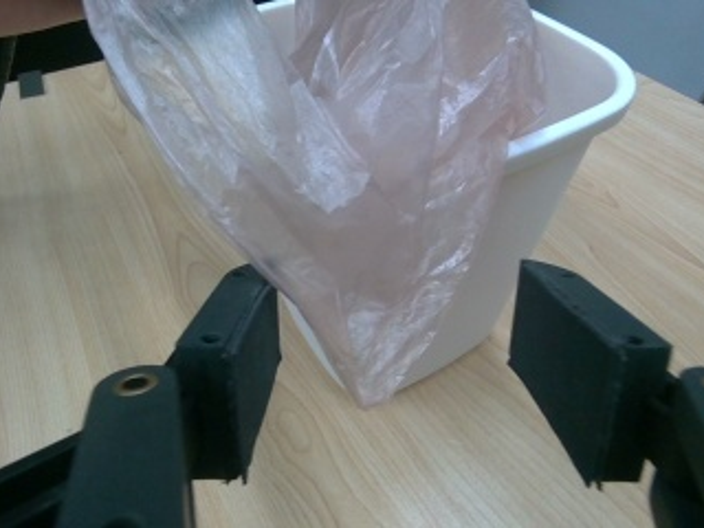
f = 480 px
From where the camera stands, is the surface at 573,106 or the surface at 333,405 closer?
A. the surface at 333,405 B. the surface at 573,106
B
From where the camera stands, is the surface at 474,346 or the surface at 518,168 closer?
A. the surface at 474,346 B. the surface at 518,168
B
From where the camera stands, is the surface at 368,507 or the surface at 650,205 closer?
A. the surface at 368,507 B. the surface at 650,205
A
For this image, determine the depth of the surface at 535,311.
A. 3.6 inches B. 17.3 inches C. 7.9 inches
A
